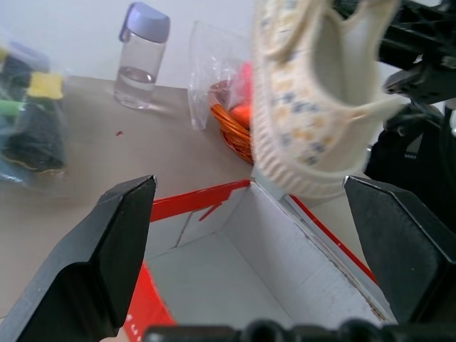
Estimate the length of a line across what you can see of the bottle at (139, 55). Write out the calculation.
Actual span ≈ 5.9 cm
Opposite edges: (121, 51), (161, 61)
Apparent span = sqrt((161 - 121)^2 + (61 - 51)^2) = 41 px
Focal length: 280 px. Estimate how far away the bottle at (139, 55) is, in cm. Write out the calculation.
Distance from the camera = focal length * actual span / apparent span = 280 * 5.9 / 41 = 40.3 cm
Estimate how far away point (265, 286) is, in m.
0.299
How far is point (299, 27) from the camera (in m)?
0.167
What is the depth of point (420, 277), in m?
0.066
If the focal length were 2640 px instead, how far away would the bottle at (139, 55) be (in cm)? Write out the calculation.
Distance from the camera = focal length * actual span / apparent span = 2640 * 5.9 / 41 = 379.9 cm
